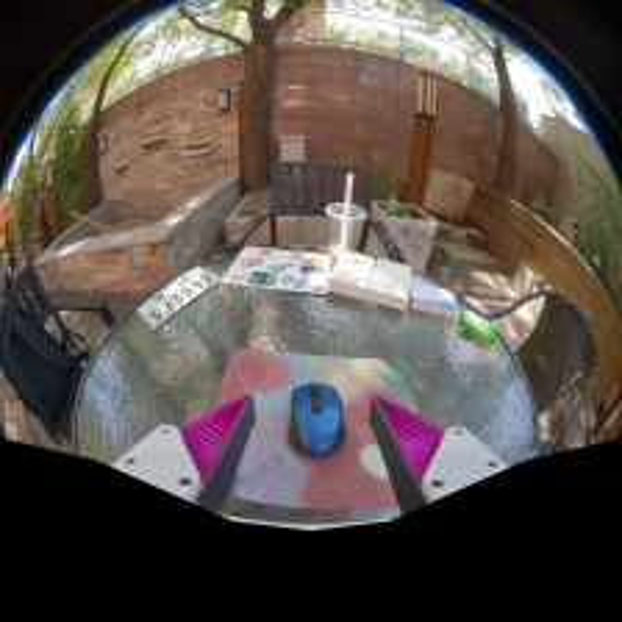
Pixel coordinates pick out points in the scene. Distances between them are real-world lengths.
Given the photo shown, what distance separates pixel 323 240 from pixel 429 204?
6.234 feet

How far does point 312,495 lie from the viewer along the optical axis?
196mm

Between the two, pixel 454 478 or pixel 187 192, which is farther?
pixel 187 192

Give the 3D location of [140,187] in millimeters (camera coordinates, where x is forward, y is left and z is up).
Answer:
(2506, 2496, 1790)

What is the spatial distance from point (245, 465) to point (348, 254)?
0.431m

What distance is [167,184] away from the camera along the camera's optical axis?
256.5cm

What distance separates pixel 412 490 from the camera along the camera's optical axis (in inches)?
2.50

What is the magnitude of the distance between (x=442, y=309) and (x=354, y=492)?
0.351 meters

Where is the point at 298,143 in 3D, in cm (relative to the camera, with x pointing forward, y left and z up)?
(243.7, 15.6, 202.8)

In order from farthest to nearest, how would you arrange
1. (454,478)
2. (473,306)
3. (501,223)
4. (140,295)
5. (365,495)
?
(501,223), (140,295), (473,306), (365,495), (454,478)

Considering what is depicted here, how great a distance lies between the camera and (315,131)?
2.446 meters

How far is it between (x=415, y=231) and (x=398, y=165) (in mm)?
1875

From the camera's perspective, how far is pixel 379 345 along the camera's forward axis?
0.356 metres

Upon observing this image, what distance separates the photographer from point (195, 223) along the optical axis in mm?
1703

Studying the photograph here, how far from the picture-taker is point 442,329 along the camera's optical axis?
387 mm

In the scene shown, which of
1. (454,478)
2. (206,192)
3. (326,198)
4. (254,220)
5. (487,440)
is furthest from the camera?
(206,192)

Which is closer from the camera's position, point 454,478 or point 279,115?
point 454,478

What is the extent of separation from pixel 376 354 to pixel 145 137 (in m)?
3.757

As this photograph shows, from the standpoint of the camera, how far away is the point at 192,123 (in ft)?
6.677

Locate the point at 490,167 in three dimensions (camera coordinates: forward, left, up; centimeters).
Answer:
(245.4, -279.9, 222.6)

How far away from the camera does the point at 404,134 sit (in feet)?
7.848

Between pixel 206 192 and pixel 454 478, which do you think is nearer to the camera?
pixel 454 478

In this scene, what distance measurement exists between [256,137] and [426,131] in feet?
6.092
